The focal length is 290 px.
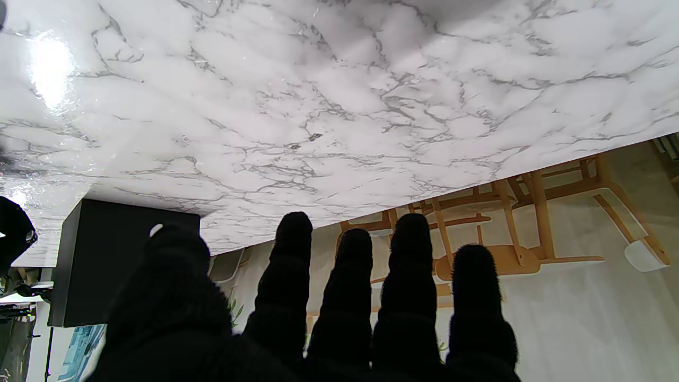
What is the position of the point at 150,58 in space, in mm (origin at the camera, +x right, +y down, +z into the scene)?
(-102, -81, 161)

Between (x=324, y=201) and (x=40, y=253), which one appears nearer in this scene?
(x=324, y=201)

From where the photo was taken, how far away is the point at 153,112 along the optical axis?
0.205 m

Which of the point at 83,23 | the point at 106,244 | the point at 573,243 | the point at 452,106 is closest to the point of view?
the point at 83,23

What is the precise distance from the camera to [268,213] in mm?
475

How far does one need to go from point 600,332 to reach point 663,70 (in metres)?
0.423

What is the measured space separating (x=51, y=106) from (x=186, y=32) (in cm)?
12.2

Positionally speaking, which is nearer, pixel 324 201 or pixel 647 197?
pixel 324 201

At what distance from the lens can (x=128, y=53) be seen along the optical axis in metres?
0.155

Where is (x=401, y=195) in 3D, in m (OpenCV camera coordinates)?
(0.103, -0.011, 0.441)

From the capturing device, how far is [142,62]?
163mm

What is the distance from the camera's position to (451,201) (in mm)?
611

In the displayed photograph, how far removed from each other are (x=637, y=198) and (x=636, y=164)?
6.3 centimetres

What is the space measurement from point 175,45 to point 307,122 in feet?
0.347

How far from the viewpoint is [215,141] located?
25.1 cm

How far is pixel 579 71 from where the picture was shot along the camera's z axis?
7.98 inches

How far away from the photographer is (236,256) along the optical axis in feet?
3.007

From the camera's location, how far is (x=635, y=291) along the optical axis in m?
0.449

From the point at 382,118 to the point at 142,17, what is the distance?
0.168 metres

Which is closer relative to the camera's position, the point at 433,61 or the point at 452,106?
the point at 433,61

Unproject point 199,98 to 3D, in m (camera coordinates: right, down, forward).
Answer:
(-0.091, -0.071, 0.196)

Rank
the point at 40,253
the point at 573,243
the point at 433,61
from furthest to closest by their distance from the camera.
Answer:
the point at 40,253
the point at 573,243
the point at 433,61

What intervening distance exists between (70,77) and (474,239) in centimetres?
61.3
